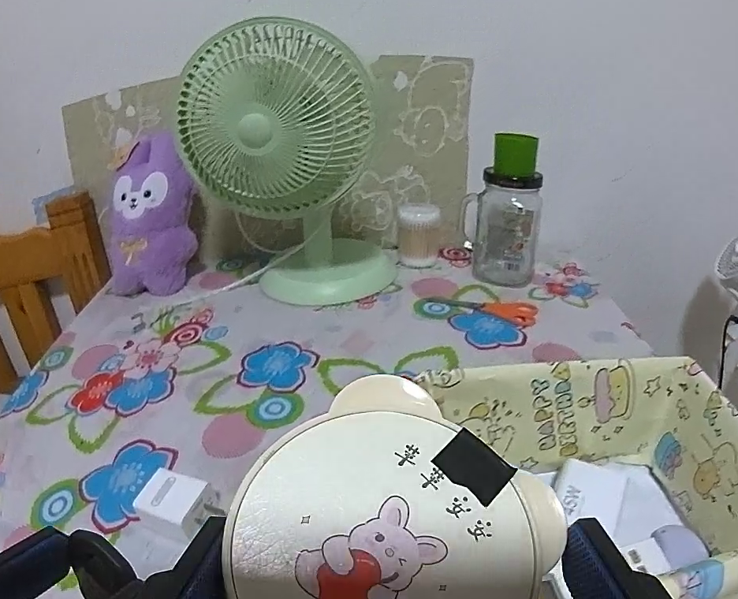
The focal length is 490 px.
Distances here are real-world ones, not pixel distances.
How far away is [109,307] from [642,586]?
675mm

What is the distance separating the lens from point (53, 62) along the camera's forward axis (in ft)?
1.843

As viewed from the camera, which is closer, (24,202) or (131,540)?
(131,540)

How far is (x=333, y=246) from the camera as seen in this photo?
65.9cm

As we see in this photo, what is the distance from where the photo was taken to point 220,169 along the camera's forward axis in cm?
46.9

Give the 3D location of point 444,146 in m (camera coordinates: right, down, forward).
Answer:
(0.101, -0.219, 0.656)

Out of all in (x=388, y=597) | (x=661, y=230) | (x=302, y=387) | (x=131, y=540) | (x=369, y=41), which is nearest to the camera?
(x=388, y=597)

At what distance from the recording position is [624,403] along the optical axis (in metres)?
0.278

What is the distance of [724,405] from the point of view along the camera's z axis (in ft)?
0.761

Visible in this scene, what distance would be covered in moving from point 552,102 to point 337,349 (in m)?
0.466

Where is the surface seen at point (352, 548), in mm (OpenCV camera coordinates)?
(-4, 53, 94)

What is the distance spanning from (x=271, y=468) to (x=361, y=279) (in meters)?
0.475

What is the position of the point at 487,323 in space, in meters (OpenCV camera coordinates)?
(0.126, 0.024, 0.508)

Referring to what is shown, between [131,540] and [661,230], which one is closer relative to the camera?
[131,540]

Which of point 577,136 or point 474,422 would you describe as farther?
point 577,136

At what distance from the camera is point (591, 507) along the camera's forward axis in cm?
24.5

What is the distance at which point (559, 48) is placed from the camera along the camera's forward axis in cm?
58.2

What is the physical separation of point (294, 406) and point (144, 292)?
36.1 cm

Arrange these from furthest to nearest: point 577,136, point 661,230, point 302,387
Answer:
point 661,230, point 577,136, point 302,387

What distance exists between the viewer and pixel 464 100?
2.056 feet

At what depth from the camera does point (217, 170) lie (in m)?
0.472

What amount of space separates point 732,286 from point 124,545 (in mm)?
812

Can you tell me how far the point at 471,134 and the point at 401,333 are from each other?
329mm
